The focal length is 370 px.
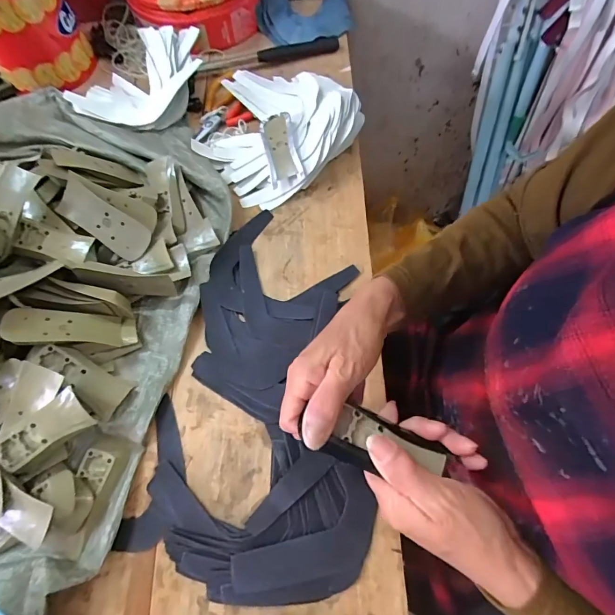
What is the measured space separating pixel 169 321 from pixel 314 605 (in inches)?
12.65

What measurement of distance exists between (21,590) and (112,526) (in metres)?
0.08

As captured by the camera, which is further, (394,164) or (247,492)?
(394,164)

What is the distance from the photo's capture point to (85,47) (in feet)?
2.03

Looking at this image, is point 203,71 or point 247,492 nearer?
point 247,492

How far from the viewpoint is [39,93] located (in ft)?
1.98

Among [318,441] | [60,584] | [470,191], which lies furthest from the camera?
[470,191]

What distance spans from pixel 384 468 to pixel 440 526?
1.82 inches

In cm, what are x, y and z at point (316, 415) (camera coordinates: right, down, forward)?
(0.6, 7.5, 26.0)

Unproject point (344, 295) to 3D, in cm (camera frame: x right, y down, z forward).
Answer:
(4.5, -1.4, 45.6)

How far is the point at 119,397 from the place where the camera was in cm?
40.5

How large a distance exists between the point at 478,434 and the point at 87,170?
0.54 meters

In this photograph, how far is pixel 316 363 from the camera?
28.0cm

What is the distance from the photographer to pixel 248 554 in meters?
0.34

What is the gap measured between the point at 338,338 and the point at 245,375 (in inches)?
6.68

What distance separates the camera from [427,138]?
3.312 feet

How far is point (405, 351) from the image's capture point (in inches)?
19.55

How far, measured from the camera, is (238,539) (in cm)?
34.9

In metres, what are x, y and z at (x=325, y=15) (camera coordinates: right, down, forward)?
(0.031, -0.496, 0.645)

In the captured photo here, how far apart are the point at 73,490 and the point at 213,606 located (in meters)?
0.17

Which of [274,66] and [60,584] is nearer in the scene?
[60,584]

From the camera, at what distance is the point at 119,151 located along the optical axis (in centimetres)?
52.6

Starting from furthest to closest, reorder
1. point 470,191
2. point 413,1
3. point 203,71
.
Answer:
point 470,191 → point 413,1 → point 203,71
